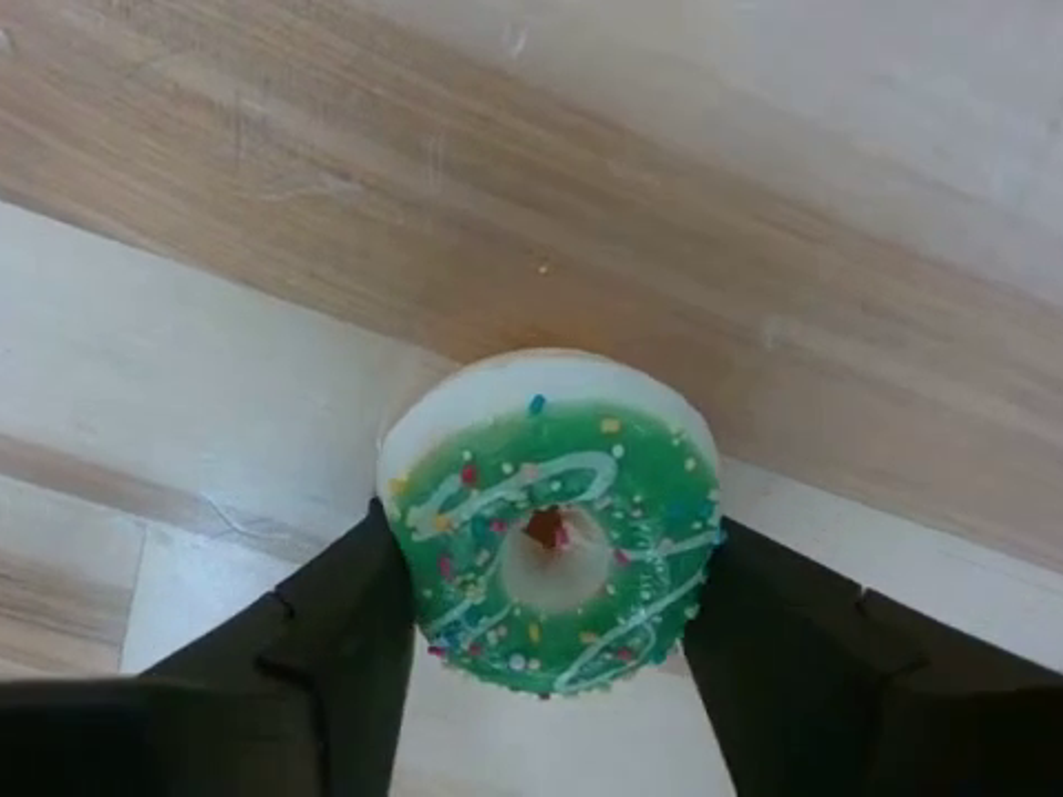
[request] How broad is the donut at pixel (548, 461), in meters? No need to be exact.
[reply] 0.04 meters
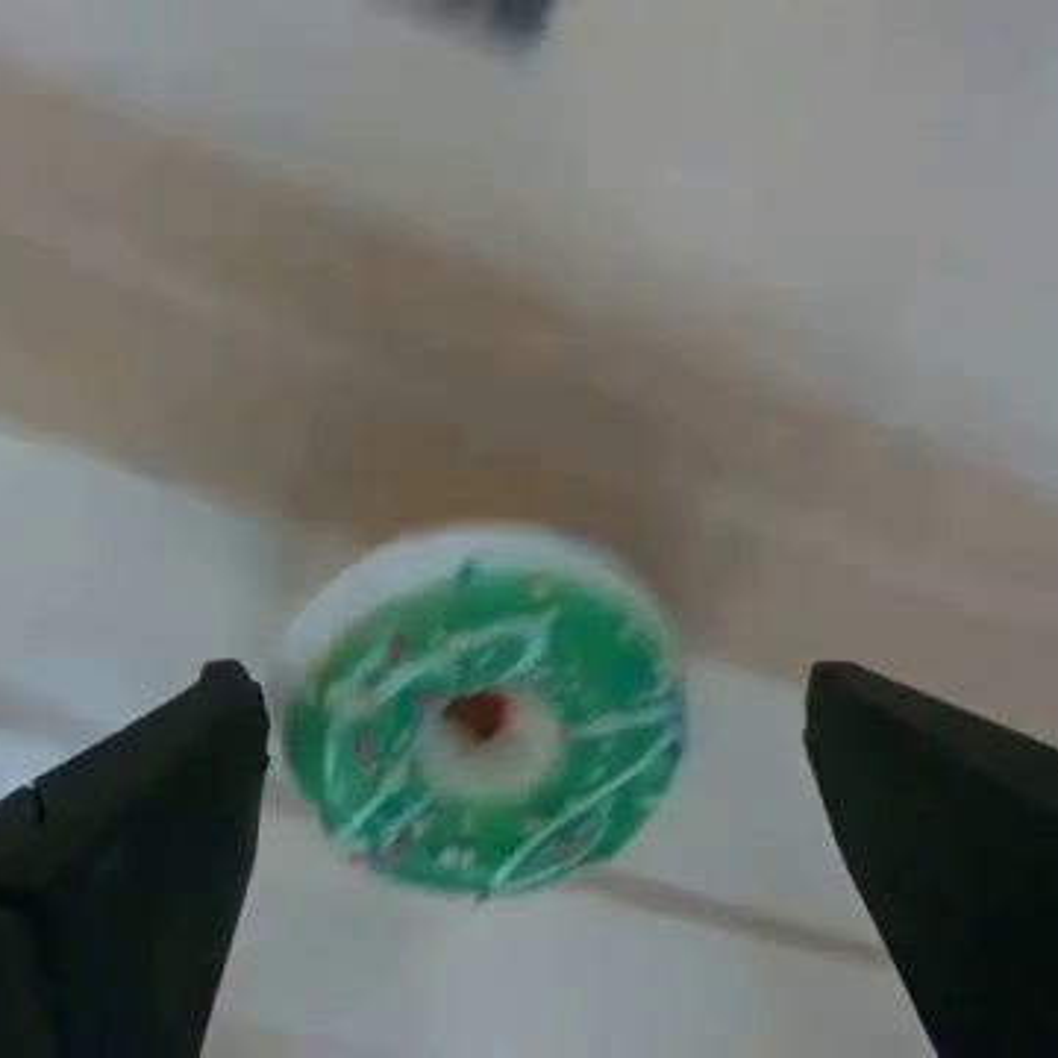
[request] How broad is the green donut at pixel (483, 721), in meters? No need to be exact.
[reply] 0.04 meters
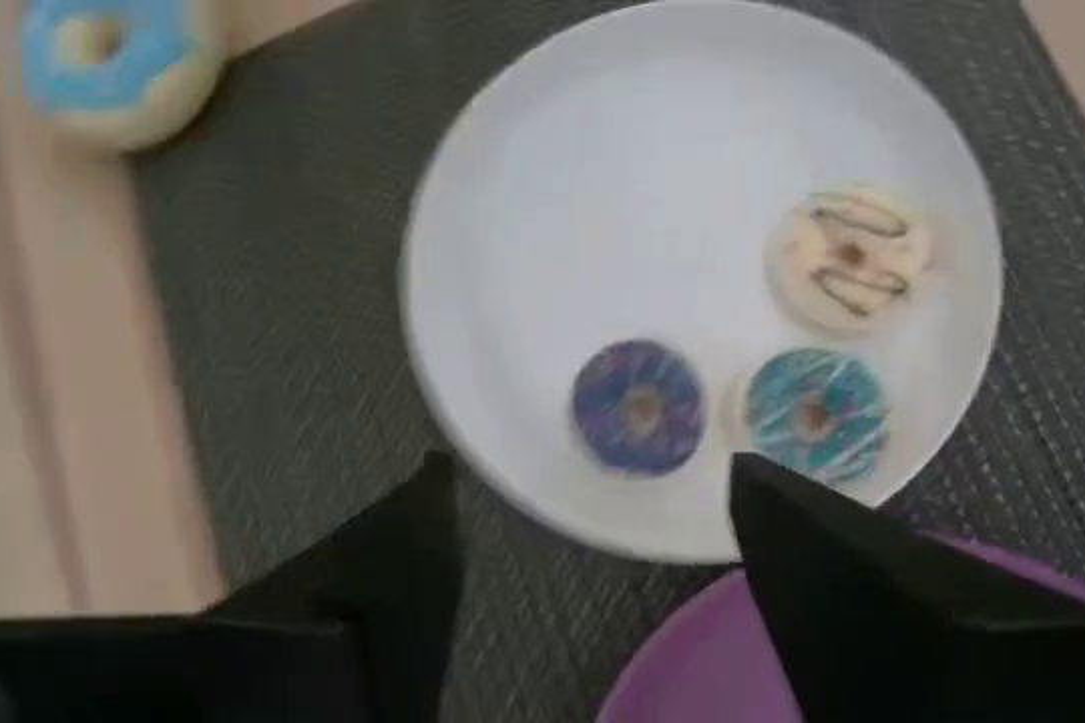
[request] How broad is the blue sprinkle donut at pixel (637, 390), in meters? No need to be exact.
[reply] 0.04 meters
